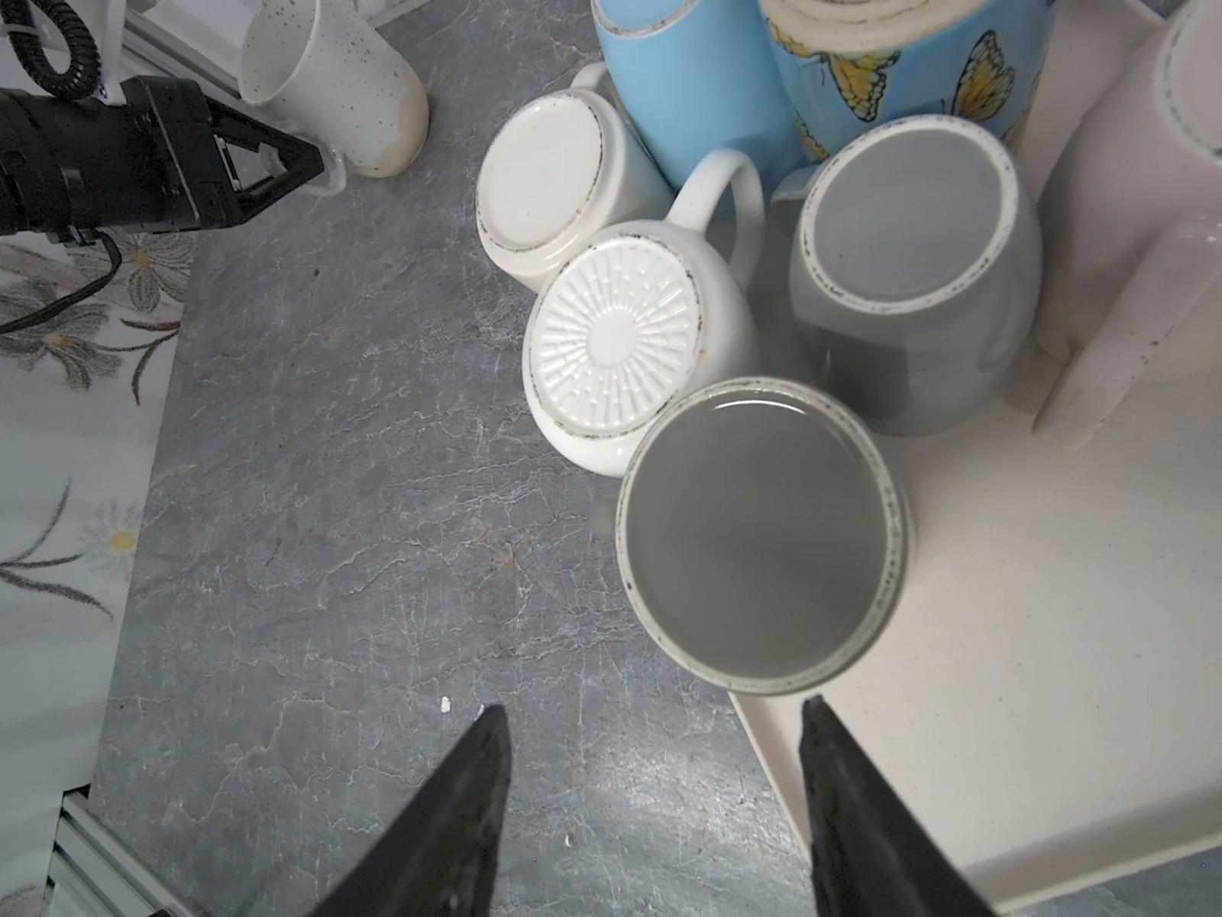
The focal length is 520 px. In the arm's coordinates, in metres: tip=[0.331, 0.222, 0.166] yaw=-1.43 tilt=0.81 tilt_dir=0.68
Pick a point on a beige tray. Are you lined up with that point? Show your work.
Beige tray: pixel (1091, 634)
Spot straight below the gripper: (722, 693)
Gap right in the image ≈ 0.096 m
Gap up in the image ≈ 0.007 m
Image right, in the arm's axes = (cos(yaw), sin(yaw)) = (cos(-1.43), sin(-1.43)) = (0.140, -0.990)
Image up, in the arm's axes = (-sin(yaw), cos(yaw)) = (0.990, 0.140)
Move = gap right × image right + gap up × image up = 0.096 × (0.140, -0.990) + 0.007 × (0.990, 0.140) = (0.020, -0.094) m
Target = tip + move = (0.331, 0.222) + (0.020, -0.094) = (0.351, 0.128) m
Length of the move = √(0.020² + (-0.094)²) = 0.096 m
Lined up (within 0.02 m)? 0.096 ≥ 0.02, so no
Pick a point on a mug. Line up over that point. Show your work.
Mug: pixel (331, 87)
Spot straight below the gripper: (722, 693)
Gap right in the image ≈ -0.274 m
Gap up in the image ≈ 0.314 m
Image right, in the arm's axes = (cos(yaw), sin(yaw)) = (cos(-1.43), sin(-1.43)) = (0.140, -0.990)
Image up, in the arm's axes = (-sin(yaw), cos(yaw)) = (0.990, 0.140)
Move = gap right × image right + gap up × image up = -0.274 × (0.140, -0.990) + 0.314 × (0.990, 0.140) = (0.273, 0.315) m
Target = tip + move = (0.331, 0.222) + (0.273, 0.315) = (0.604, 0.537) m
Length of the move = √(0.273² + 0.315²) = 0.417 m
Lined up before moving (within 0.02 m)? 0.417 ≥ 0.02, so no
